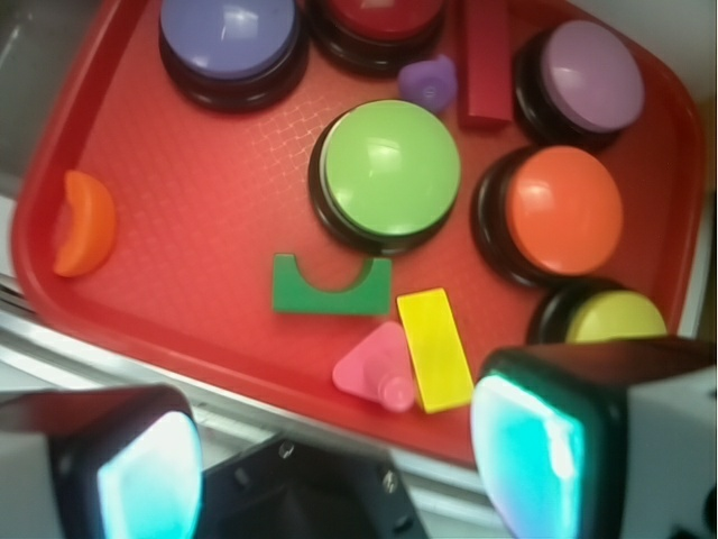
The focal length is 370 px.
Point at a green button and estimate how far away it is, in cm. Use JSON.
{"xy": [393, 165], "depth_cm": 18.7}
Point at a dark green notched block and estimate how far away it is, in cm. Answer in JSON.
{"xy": [367, 298], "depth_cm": 19.0}
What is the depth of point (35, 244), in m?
0.190
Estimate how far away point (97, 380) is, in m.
0.201
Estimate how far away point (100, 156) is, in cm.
20.5
